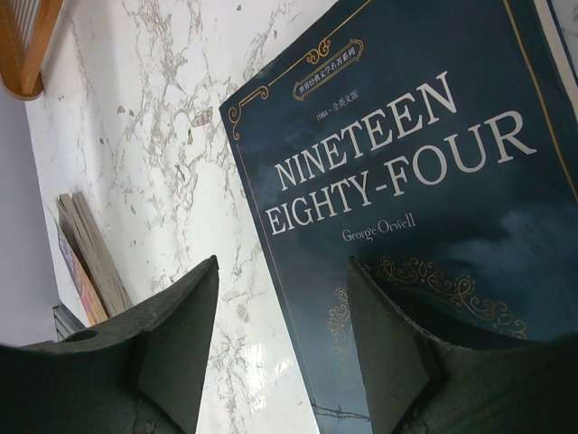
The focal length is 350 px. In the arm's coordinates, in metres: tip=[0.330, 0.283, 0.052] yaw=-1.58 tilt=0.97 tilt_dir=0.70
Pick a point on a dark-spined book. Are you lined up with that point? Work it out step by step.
Dark-spined book: at (404, 140)
Going straight down, the gripper lands at: (316, 255)
Offset right in the picture: about 0.044 m
Offset up in the picture: about 0.051 m
Picture right, in the arm's axes = (cos(yaw), sin(yaw)) = (cos(-1.58), sin(-1.58)) = (-0.009, -1.000)
Picture up, in the arm's axes = (-sin(yaw), cos(yaw)) = (1.000, -0.009)
Move = offset right * picture right + offset up * picture up = 0.044 * (-0.009, -1.000) + 0.051 * (1.000, -0.009) = (0.051, -0.044) m
New position = tip + move = (0.330, 0.283) + (0.051, -0.044) = (0.381, 0.239) m
Distance to move = sqrt(0.051^2 + (-0.044)^2) = 0.067 m
Lined up (within 0.02 m)? 0.067 >= 0.02, so no
